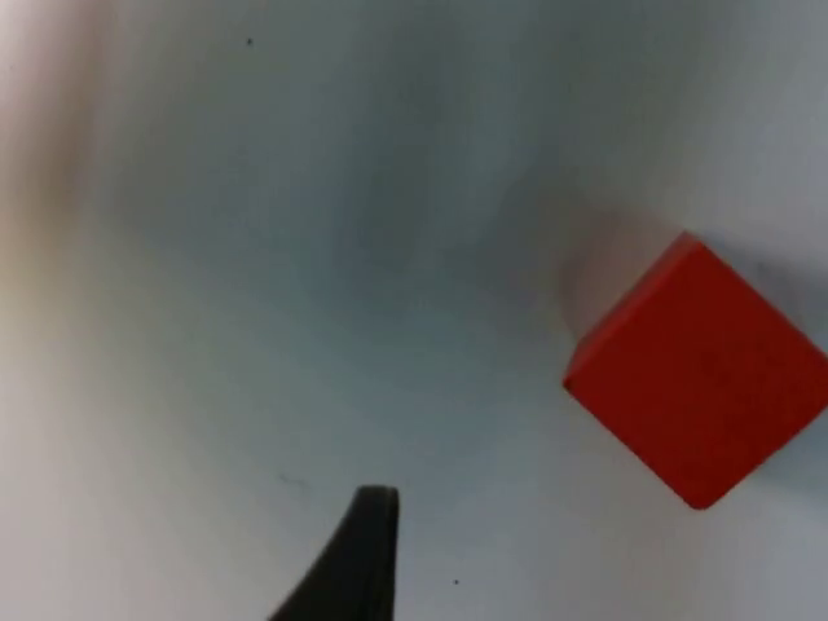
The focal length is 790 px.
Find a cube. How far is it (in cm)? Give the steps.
Location: (697, 370)
Endpoints: (631, 450), (769, 303)
Span in pixels = √((769 − 631)² + (450 − 303)²) = 202 px
Actual span ≈ 5.0 cm
Depth = focal length × actual span ÷ span in pixels = 790 × 5.0 ÷ 202 = 19.6 cm
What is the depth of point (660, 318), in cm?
20.1
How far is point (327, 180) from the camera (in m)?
0.27
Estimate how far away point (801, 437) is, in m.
0.24
